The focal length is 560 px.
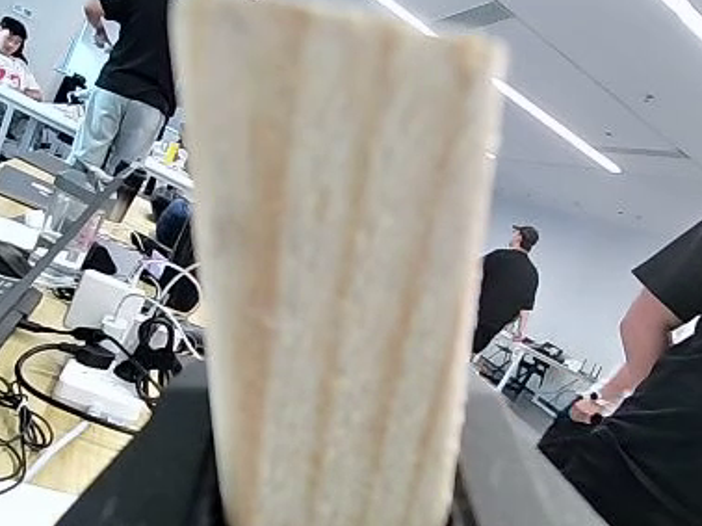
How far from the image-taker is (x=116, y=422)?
561mm

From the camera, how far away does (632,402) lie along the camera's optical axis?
101.9cm

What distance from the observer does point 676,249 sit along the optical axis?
105.6 cm

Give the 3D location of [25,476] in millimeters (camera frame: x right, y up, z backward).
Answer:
(-261, -170, -423)

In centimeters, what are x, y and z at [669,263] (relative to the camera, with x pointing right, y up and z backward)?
(57.3, -0.4, -104.7)

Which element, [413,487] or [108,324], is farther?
[108,324]

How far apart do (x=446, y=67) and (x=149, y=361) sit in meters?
0.677

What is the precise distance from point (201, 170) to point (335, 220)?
0.043 feet

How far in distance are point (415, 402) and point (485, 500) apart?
1.3 centimetres

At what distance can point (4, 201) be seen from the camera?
117.1cm

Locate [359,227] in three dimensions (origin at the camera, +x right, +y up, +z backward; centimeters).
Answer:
(0.1, 0.3, -5.4)

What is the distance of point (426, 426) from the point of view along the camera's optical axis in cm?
5.6

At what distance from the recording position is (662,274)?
1043 millimetres

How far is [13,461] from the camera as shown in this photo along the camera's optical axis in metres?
0.432

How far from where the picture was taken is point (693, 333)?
3.268ft

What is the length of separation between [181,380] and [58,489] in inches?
17.56

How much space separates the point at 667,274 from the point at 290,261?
1.139 meters

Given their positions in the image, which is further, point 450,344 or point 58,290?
point 58,290

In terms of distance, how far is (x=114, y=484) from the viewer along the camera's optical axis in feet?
0.192

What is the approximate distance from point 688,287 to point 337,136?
1.130 metres
